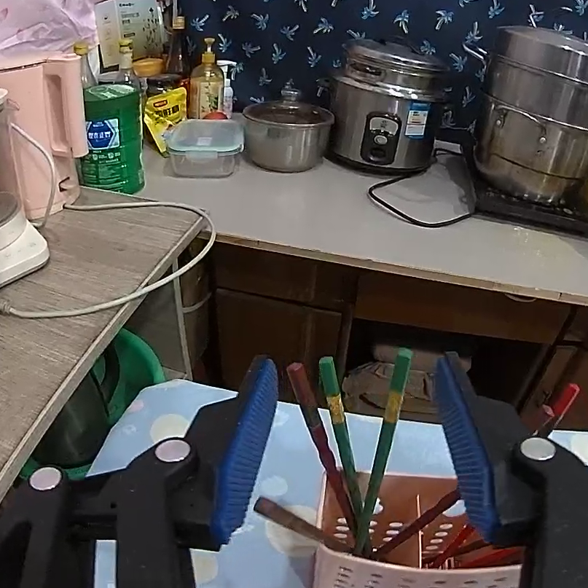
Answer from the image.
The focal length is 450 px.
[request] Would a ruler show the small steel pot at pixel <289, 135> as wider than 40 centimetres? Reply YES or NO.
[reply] NO
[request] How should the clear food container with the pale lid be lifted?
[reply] By its sides, keeping it level
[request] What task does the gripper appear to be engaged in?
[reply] Picking up or placing chopsticks
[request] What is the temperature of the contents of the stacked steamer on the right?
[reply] The temperature of the steamer's contents cannot be determined from the photo.
